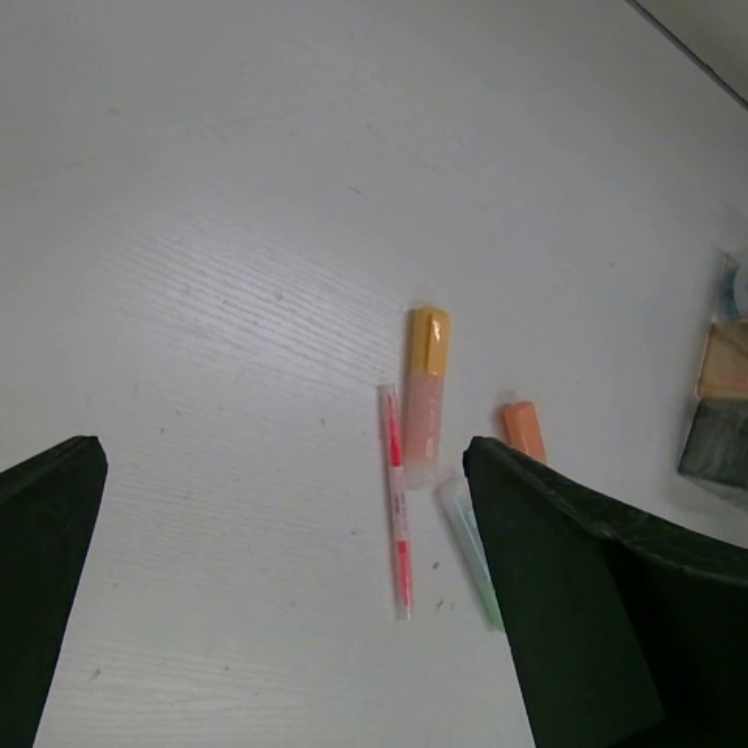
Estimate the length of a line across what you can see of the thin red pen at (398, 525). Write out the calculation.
Real span ≈ 15.4 cm
Opposite edges: (386, 384), (407, 618)
Apparent span = sqrt((407 - 386)^2 + (618 - 384)^2) = 235 px
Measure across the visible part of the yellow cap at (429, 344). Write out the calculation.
Real span ≈ 4.2 cm
Opposite edges: (427, 373), (432, 307)
Apparent span = sqrt((432 - 427)^2 + (373 - 307)^2) = 66 px
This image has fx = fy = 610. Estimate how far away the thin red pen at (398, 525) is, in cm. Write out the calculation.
Distance from the camera = focal length * real span / apparent span = 610 * 15.4 / 235 = 40.0 cm
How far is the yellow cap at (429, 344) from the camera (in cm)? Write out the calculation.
Distance from the camera = focal length * real span / apparent span = 610 * 4.2 / 66 = 38.8 cm
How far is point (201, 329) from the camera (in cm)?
33.7
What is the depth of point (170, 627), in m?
0.327
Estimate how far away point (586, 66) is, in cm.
48.2
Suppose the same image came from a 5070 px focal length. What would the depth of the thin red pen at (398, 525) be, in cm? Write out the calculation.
Distance from the camera = focal length * real span / apparent span = 5070 * 15.4 / 235 = 332.2 cm
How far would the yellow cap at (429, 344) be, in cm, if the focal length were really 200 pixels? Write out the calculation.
Distance from the camera = focal length * real span / apparent span = 200 * 4.2 / 66 = 12.7 cm
